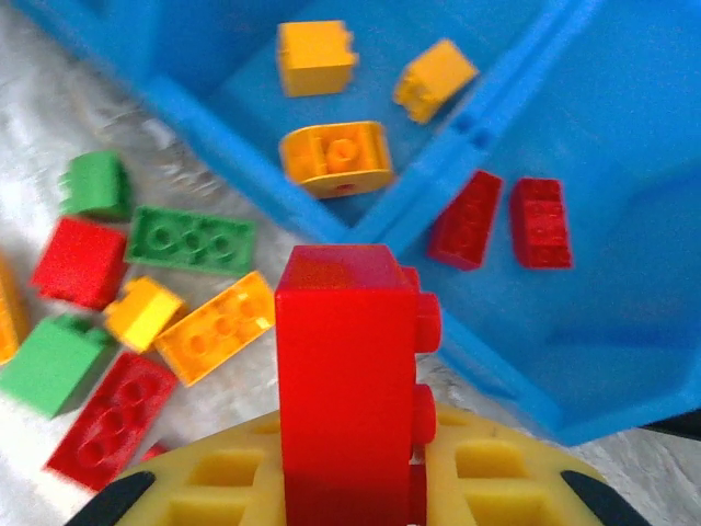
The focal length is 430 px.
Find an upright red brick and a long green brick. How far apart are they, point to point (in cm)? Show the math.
Upright red brick: at (345, 362), depth ≈ 6.0 cm
Long green brick: at (188, 239), depth ≈ 24.3 cm
Offset across the image ≈ 9.6 cm
Depth offset = 24.3 - 6.0 = 18.3 cm
Straight-line distance = √(offset across the image² + depth offset²) = √(9.6² + 18.3²) = 20.7 cm
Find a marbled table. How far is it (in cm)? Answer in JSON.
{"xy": [27, 121], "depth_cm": 25.3}
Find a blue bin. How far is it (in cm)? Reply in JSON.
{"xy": [493, 137], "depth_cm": 18.8}
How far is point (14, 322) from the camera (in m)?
0.22
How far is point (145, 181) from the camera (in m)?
0.26
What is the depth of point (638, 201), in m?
0.32
